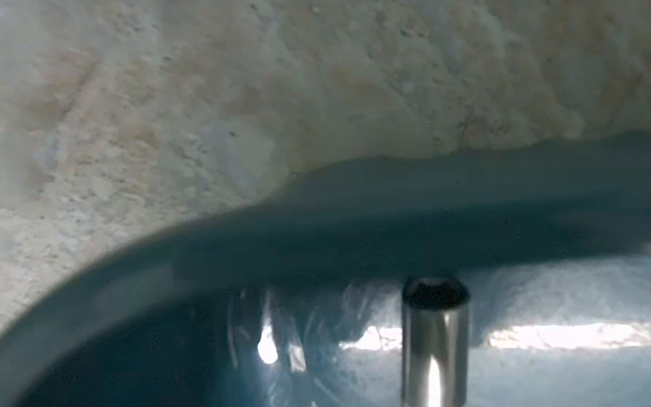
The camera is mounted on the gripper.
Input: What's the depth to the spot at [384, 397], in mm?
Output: around 122 millimetres
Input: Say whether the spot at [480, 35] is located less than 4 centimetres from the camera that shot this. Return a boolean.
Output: false
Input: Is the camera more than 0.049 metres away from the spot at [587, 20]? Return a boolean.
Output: true
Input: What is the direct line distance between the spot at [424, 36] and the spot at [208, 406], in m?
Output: around 0.09 metres
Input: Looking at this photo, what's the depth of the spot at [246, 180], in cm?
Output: around 11 centimetres
